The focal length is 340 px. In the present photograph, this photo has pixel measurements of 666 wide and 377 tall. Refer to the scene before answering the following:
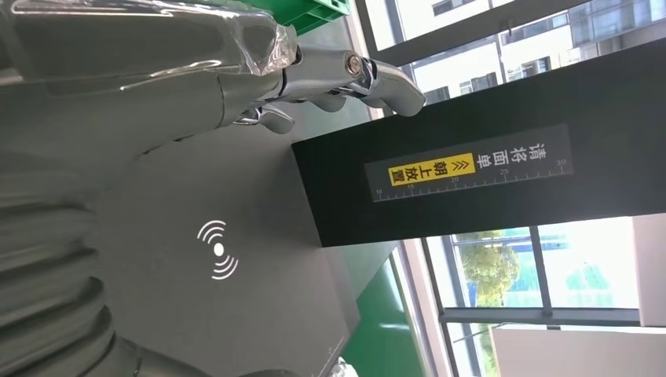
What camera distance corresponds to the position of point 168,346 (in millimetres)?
243

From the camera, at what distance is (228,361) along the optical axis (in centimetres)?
28.6

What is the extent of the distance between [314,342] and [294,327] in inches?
1.82

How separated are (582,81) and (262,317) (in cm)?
36.0

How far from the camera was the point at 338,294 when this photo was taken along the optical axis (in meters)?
0.47

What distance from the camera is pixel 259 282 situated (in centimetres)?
33.8

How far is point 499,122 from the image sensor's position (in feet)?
1.05

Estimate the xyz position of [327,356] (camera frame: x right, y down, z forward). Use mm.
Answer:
(-7, 206, 422)

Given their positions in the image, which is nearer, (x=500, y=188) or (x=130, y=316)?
(x=130, y=316)

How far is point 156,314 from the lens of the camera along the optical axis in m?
0.24

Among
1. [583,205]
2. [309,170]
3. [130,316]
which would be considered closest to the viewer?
[130,316]

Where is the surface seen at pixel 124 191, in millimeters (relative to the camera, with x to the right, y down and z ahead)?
(-146, 0, 234)

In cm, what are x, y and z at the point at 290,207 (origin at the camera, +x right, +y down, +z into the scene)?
(-5.2, 1.9, 41.0)

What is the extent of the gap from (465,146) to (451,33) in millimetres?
1824

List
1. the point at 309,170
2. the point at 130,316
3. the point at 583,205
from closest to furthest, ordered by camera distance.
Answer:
the point at 130,316
the point at 583,205
the point at 309,170

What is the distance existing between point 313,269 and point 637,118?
0.35m

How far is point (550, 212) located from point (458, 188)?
86mm

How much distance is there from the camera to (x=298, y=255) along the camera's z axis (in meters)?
0.41

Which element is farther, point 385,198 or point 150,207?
point 385,198

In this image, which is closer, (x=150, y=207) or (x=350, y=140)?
(x=150, y=207)

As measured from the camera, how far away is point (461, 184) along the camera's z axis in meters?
0.35

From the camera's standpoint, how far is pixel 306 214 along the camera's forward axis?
0.44 m

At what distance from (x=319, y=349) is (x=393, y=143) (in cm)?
25.9
